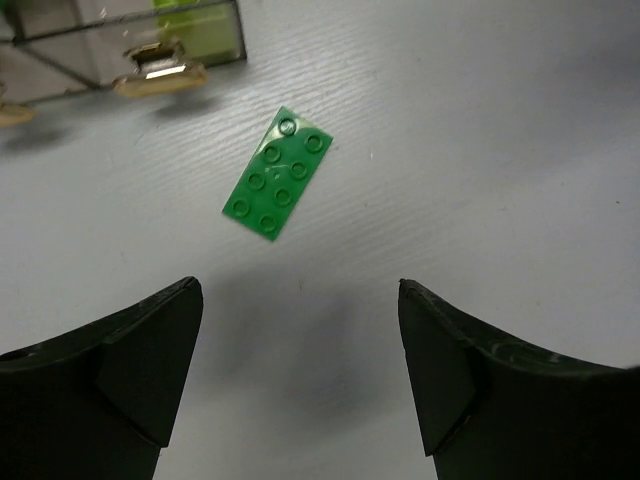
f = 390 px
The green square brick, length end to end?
about 63 mm
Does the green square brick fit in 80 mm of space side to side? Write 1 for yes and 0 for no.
1
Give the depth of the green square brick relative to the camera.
about 205 mm
